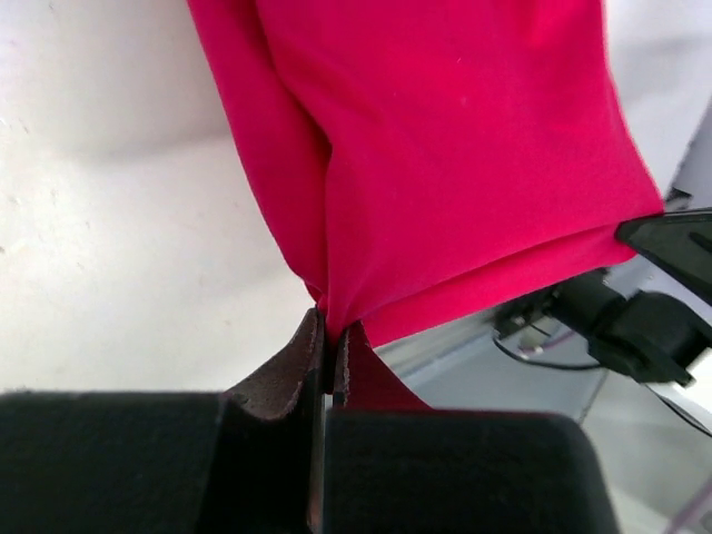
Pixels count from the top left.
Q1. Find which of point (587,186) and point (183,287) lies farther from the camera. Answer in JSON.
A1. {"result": "point (183,287)"}

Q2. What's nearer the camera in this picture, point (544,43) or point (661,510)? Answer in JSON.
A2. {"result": "point (544,43)"}

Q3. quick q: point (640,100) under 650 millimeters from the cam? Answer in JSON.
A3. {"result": true}

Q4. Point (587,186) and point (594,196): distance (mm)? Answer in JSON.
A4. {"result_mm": 7}

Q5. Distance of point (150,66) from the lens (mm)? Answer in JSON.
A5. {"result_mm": 189}

